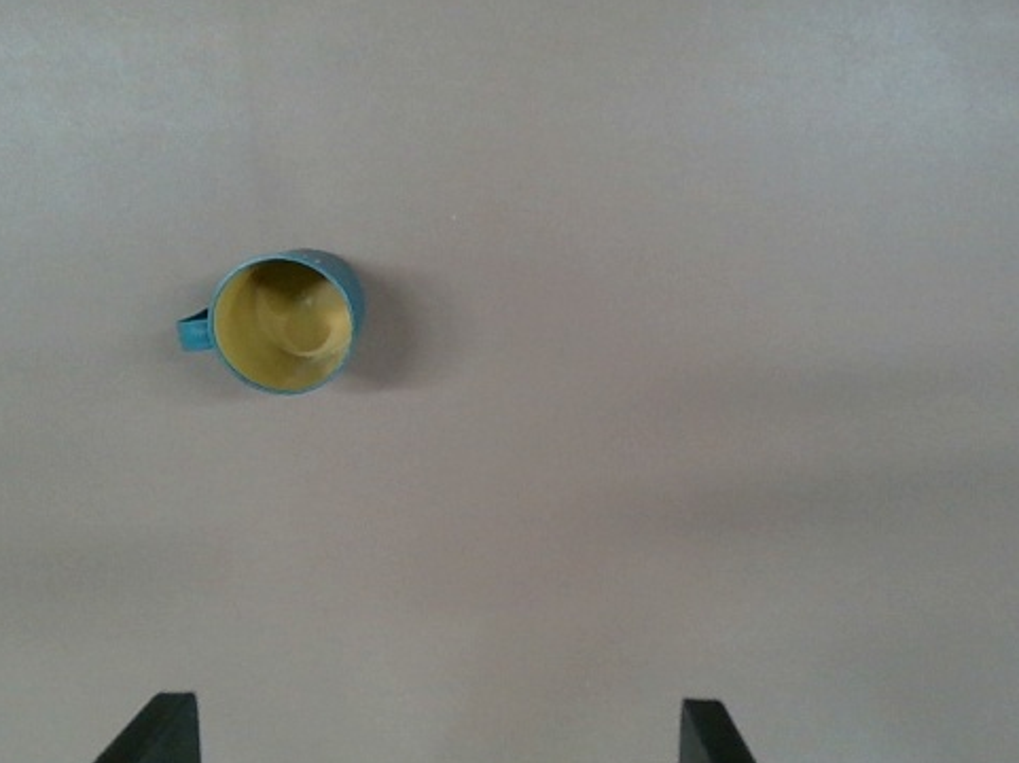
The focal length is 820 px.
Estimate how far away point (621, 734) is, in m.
0.666
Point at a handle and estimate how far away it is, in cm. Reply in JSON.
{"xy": [195, 340], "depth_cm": 48.4}
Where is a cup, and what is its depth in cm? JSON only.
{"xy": [280, 321], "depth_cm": 56.4}
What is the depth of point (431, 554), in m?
0.616
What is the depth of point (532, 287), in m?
0.567
